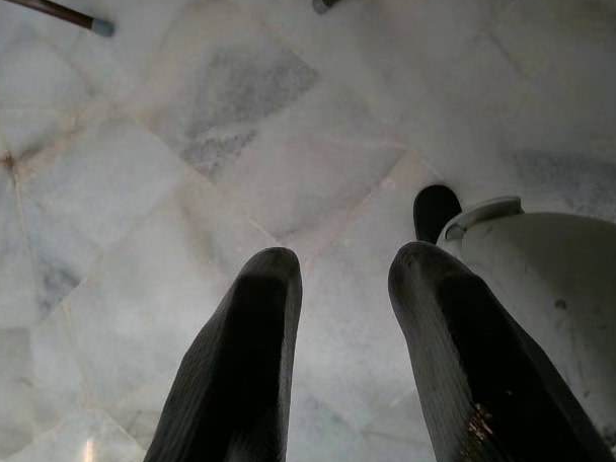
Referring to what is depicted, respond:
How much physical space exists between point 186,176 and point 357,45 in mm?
349

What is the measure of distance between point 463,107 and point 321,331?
1.340 feet

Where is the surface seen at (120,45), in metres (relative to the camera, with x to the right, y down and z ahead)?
(-0.324, -0.320, 0.716)

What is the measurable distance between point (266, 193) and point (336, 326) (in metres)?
0.244

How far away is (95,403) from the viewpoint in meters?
0.772

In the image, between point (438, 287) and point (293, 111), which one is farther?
point (293, 111)

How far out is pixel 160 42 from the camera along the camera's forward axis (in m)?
0.700

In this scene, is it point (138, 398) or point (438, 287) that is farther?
point (138, 398)

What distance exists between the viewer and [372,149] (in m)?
0.636

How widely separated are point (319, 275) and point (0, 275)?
61.9cm

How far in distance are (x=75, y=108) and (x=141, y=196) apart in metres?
0.200

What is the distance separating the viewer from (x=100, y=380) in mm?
766

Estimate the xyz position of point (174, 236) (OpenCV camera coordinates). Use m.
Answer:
(-0.229, 0.010, 0.715)

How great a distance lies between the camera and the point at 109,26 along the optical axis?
716 millimetres

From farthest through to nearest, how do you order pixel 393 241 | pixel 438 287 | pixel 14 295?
pixel 14 295
pixel 393 241
pixel 438 287

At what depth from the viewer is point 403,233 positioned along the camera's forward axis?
63.2 centimetres

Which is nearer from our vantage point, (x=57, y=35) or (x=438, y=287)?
(x=438, y=287)

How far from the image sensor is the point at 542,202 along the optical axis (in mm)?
592

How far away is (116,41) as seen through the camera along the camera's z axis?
717mm

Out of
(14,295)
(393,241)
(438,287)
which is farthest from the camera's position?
(14,295)

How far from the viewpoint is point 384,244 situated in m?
0.639

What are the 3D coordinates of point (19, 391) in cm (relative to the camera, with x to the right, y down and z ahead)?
(-55.5, 30.9, 80.5)

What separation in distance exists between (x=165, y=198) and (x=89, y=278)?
0.696ft
